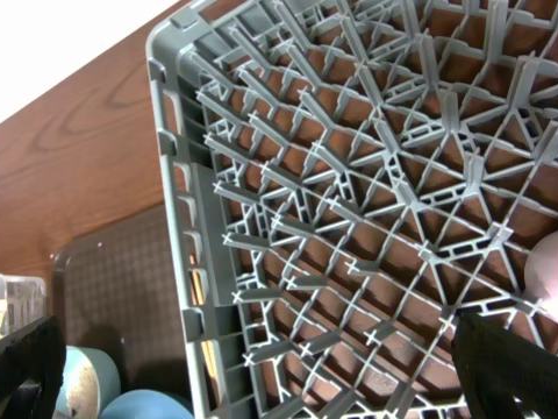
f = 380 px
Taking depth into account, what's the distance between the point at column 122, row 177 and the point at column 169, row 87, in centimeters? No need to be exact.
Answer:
18cm
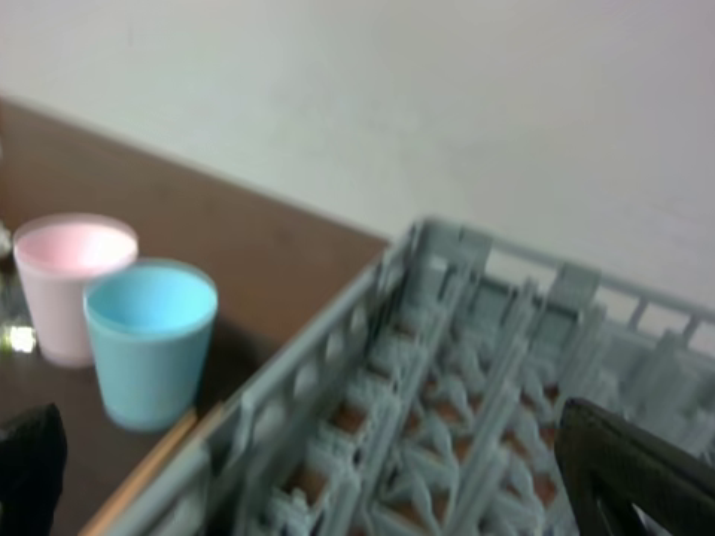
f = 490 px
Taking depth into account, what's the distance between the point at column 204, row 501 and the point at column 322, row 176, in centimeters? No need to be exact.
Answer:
53cm
